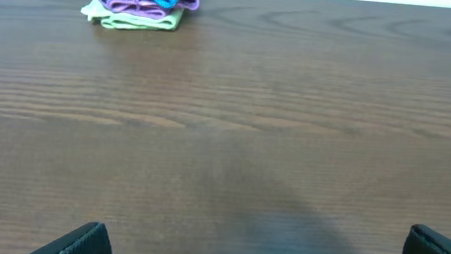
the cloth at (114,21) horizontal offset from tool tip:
left 7.5 inches
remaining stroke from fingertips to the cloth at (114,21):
15.1 inches
